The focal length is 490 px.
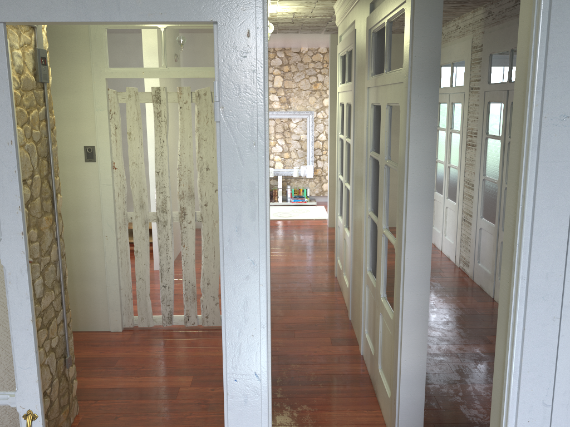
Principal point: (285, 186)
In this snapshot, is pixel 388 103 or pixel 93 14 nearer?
pixel 93 14

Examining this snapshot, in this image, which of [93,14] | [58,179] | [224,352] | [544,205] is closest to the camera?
[93,14]

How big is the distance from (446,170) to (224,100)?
18.5 ft

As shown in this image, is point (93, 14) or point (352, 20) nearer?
point (93, 14)

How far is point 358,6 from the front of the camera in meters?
3.96

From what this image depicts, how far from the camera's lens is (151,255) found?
6482 millimetres

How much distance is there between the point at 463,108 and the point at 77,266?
4.46m

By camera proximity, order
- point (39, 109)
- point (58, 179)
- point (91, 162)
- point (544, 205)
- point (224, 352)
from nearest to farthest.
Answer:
1. point (544, 205)
2. point (224, 352)
3. point (39, 109)
4. point (58, 179)
5. point (91, 162)

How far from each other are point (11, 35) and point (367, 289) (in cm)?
281

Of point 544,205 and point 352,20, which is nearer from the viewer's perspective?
point 544,205

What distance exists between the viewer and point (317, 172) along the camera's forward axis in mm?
9787

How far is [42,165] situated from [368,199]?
2154 mm

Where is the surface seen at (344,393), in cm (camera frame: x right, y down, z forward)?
(41, 143, 339)

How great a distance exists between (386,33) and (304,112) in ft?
21.5

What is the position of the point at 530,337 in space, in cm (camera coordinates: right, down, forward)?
(67, 42, 135)

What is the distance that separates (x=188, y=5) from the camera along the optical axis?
3.91 ft

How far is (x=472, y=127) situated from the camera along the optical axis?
5.52 meters

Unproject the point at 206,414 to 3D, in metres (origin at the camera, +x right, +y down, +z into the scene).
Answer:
(-0.50, 1.47, 3.18)

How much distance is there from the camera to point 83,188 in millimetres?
4132

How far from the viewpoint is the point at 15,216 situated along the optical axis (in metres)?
1.28

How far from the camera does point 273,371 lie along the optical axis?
369 centimetres

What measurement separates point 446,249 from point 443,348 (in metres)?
2.58

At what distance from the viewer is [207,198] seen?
13.8 ft
